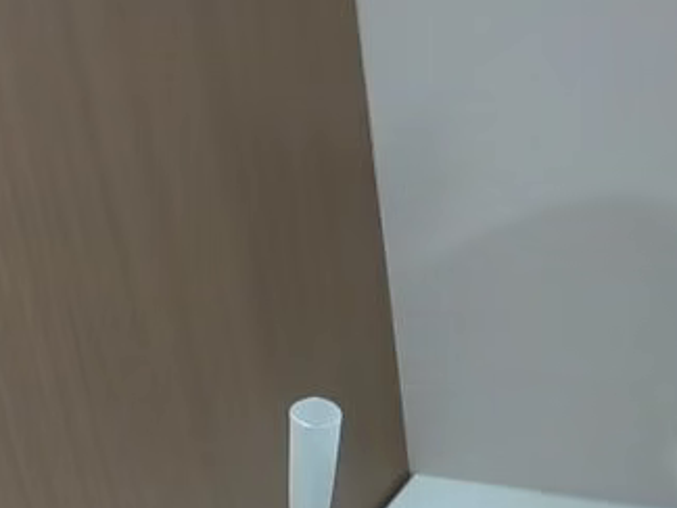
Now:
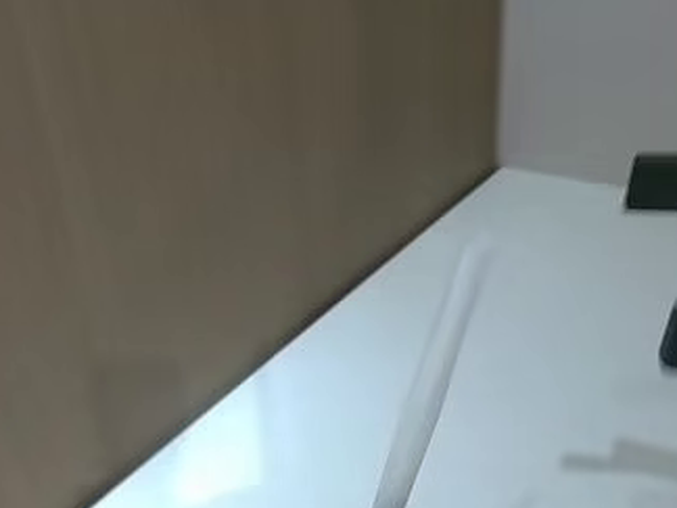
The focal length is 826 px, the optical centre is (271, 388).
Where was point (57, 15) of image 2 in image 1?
[65, 380]
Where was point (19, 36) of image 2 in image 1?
[33, 398]
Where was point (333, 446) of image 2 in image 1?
out of view
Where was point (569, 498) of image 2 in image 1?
out of view
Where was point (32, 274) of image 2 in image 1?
out of view
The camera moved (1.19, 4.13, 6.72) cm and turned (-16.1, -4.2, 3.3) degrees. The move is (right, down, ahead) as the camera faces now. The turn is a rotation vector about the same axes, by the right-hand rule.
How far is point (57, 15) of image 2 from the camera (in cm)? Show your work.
In image 1: (65, 380)
Lens distortion: small
Corrected for the turn = (65, 380) rotated by (16.1, 4.2, -3.3) degrees = (115, 154)
Disparity in y = 154 - 15 = 139 px
Pixels from centre = 154 - 388 = -234 px
Depth = (focal length * move down - pixels from centre * move ahead) / disparity = (826 * 4.13 - (-234) * 6.72) / 139 = (3411.38 - (-1572.48)) / 139 = 4983.86 / 139 = 35.9 cm
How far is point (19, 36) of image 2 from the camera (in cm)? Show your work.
In image 1: (33, 398)
Lens distortion: small
Corrected for the turn = (33, 398) rotated by (16.1, 4.2, -3.3) degrees = (85, 175)
Disparity in y = 175 - 36 = 139 px
Pixels from centre = 175 - 388 = -213 px
Depth = (focal length * move down - pixels from centre * move ahead) / disparity = (826 * 4.13 - (-213) * 6.72) / 139 = (3411.38 - (-1431.36)) / 139 = 4842.74 / 139 = 34.8 cm
